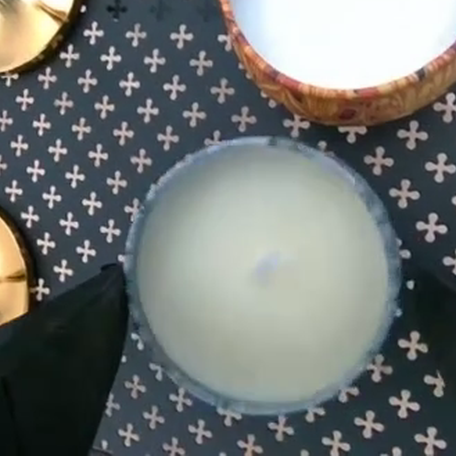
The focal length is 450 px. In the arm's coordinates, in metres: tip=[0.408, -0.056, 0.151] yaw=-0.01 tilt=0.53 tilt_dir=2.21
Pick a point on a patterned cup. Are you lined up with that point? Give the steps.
Patterned cup: at (354, 68)
Spot straight below the gripper: (278, 289)
Error right in the picture ≈ 0.021 m
Error up in the picture ≈ 0.046 m
Picture right, in the arm's axes = (cos(yaw), sin(yaw)) = (cos(-0.01), sin(-0.01)) = (1.000, -0.010)
Picture up, in the arm's axes = (-sin(yaw), cos(yaw)) = (0.010, 1.000)
Move = error right × picture right + error up × picture up = 0.021 × (1.000, -0.010) + 0.046 × (0.010, 1.000) = (0.021, 0.046) m
New position = tip + move = (0.408, -0.056) + (0.021, 0.046) = (0.429, -0.010) m
Distance to move = √(0.021² + 0.046²) = 0.051 m
Lined up (within 0.02 m)? 0.051 ≥ 0.02, so no
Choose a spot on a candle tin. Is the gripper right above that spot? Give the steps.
Candle tin: at (240, 406)
Spot straight below the gripper: (278, 289)
Error right in the picture ≈ -0.003 m
Error up in the picture ≈ -0.022 m
Picture right, in the arm's axes = (cos(yaw), sin(yaw)) = (cos(-0.01), sin(-0.01)) = (1.000, -0.010)
Picture up, in the arm's axes = (-sin(yaw), cos(yaw)) = (0.010, 1.000)
Move = error right × picture right + error up × picture up = -0.003 × (1.000, -0.010) + (-0.022) × (0.010, 1.000) = (-0.003, -0.022) m
New position = tip + move = (0.408, -0.056) + (-0.003, -0.022) = (0.405, -0.078) m
Distance to move = √((-0.003)² + (-0.022)²) = 0.022 m
Lined up (within 0.02 m)? 0.022 ≥ 0.02, so no
